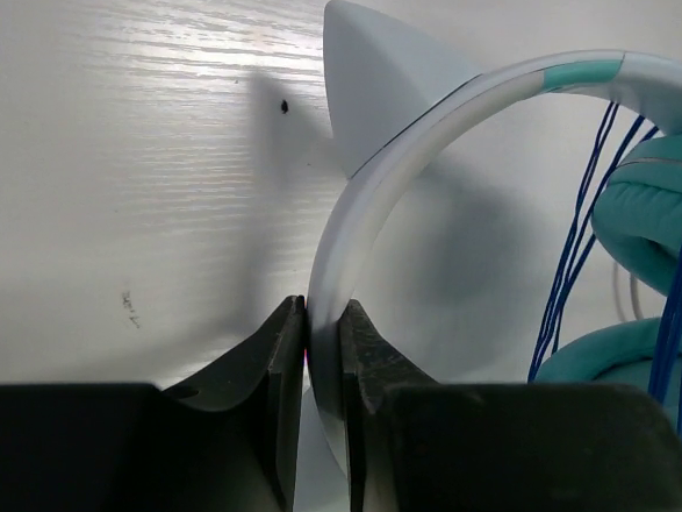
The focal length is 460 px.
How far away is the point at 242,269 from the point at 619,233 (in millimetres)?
132

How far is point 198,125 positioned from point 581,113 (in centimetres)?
20.5

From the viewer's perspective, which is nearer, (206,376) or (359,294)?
(206,376)

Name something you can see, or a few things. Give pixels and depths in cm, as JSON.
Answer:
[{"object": "pointed white ear", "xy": [372, 76], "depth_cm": 11.9}, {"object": "white headband", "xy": [430, 123], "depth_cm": 11.1}]

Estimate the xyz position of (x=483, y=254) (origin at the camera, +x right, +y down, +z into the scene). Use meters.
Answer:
(0.071, -0.001, 0.227)

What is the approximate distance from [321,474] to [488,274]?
0.124 meters

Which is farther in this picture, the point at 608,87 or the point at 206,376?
the point at 608,87

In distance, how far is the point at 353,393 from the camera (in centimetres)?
7.5

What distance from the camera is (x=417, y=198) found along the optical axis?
20.4 cm

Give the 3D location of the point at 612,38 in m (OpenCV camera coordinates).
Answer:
(0.152, -0.121, 0.252)

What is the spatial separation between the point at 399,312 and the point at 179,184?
0.356ft

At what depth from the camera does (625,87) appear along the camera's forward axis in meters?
0.125

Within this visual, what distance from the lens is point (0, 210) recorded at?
133mm

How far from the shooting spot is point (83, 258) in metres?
0.145

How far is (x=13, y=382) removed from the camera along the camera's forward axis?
0.140 meters

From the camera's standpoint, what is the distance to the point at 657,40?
271 mm

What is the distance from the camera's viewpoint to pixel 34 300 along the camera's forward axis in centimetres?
14.0
